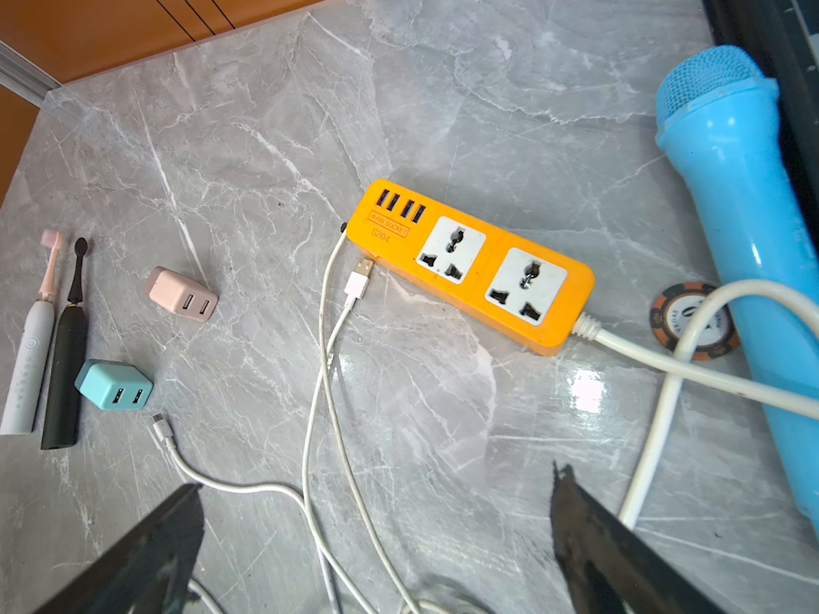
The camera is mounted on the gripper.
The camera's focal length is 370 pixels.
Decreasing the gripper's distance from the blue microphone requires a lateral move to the right.
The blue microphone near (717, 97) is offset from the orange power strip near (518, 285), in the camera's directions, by 9 cm right, 9 cm up and 3 cm back.
